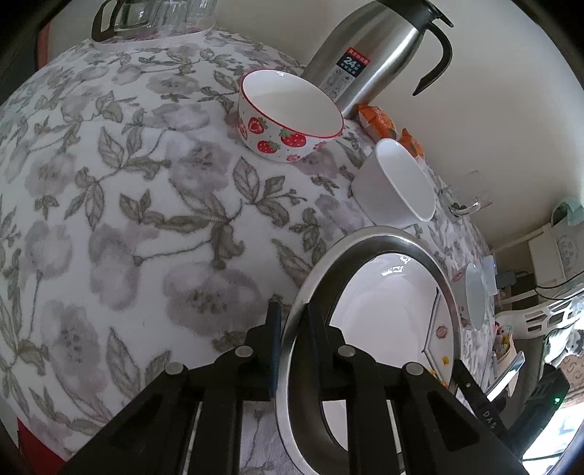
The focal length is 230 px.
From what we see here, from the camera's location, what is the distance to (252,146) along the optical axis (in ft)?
0.67

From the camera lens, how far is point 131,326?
123 millimetres

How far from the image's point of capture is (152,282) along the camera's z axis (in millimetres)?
140

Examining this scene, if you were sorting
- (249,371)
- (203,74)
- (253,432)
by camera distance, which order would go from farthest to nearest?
(203,74)
(253,432)
(249,371)

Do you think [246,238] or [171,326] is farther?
[246,238]

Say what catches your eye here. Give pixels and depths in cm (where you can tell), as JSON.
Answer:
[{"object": "steel dish", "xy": [383, 234], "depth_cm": 16.9}, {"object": "glass jug", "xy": [145, 18]}, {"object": "plain white bowl", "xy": [397, 186]}, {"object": "strawberry bowl", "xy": [288, 109], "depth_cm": 23.9}, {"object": "white plate", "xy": [383, 311], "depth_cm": 18.6}]

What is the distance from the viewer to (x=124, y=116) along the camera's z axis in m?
0.16

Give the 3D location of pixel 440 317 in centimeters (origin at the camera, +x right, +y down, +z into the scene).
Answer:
(16.1, 7.1, 19.6)

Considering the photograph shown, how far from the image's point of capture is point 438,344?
191 millimetres

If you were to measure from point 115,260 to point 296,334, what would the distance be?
0.14m

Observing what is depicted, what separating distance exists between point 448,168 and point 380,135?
0.30m

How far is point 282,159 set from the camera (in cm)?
21.5

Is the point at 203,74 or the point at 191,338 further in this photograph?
the point at 203,74

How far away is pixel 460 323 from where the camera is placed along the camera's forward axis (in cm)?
19.6

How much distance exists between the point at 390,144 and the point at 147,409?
324mm

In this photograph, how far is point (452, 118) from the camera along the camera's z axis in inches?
13.77

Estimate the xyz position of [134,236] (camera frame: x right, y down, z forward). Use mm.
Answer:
(-120, -11, 142)

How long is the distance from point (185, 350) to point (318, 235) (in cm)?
15.6
